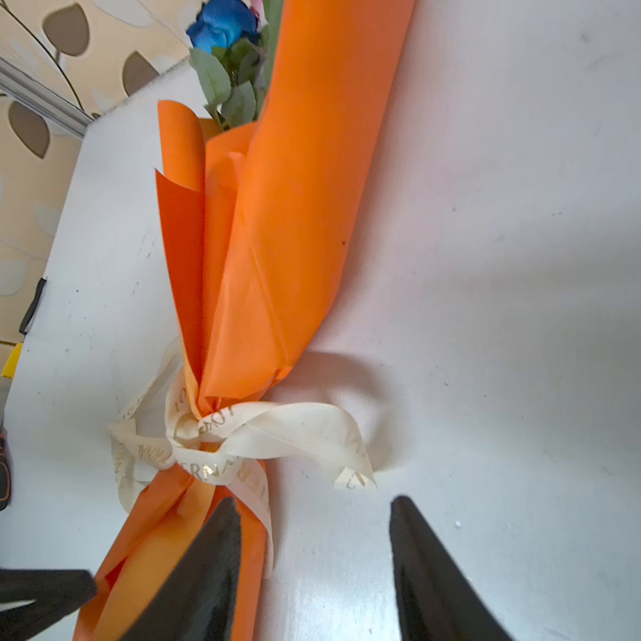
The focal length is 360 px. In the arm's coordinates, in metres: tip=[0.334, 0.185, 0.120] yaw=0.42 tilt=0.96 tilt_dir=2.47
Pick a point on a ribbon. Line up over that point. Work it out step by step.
Ribbon: pixel (290, 428)
Spot straight below the gripper: (433, 483)
Error right in the image ~ -0.058 m
Error up in the image ~ 0.026 m
Image right, in the arm's axes = (cos(yaw), sin(yaw)) = (cos(0.42), sin(0.42)) = (0.913, 0.408)
Image up, in the arm's axes = (-sin(yaw), cos(yaw)) = (-0.408, 0.913)
Move = error right * image right + error up * image up = -0.058 * (0.913, 0.408) + 0.026 * (-0.408, 0.913) = (-0.064, 0.000) m
Goal = tip + move = (0.334, 0.185) + (-0.064, 0.000) = (0.270, 0.185) m
Length of the move = sqrt((-0.064)**2 + 0.000**2) = 0.064 m
Lined up to begin with (within 0.02 m)? 0.064 >= 0.02, so no
